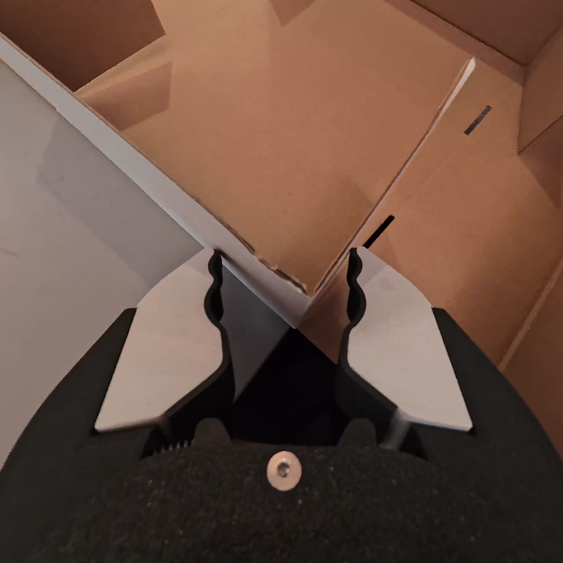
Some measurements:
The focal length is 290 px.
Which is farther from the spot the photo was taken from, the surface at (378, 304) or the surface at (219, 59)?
The farther one is the surface at (219, 59).
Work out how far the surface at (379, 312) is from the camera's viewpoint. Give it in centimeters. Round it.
About 9 centimetres.
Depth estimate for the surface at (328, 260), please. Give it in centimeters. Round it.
That's 18 centimetres.
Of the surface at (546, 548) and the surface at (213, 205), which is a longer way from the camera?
The surface at (213, 205) is farther.
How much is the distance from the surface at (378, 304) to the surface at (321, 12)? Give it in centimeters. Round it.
Somewhere around 29 centimetres.
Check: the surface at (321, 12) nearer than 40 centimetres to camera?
Yes.
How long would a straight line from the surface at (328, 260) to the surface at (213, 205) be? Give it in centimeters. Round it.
Straight line: 8 centimetres.
